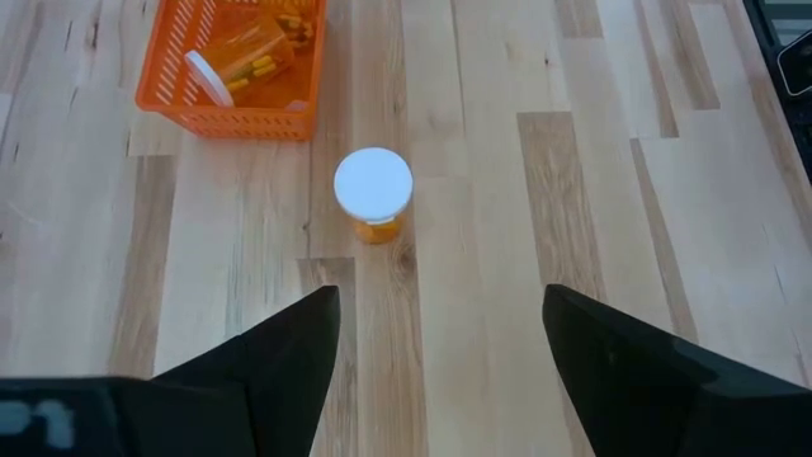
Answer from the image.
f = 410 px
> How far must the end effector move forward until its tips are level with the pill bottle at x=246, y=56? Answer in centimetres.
~24.1 centimetres
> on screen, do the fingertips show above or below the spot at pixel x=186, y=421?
Above
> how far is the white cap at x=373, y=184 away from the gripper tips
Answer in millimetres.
~140 millimetres
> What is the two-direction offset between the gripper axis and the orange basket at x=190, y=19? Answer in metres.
Left 0.174 metres and up 0.101 metres
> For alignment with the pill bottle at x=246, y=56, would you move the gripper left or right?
Left
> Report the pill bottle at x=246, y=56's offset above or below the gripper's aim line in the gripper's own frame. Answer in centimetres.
Up 7.5 centimetres
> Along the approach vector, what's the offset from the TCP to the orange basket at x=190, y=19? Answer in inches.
~9.5 inches
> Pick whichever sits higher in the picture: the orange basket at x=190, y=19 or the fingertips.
The orange basket at x=190, y=19
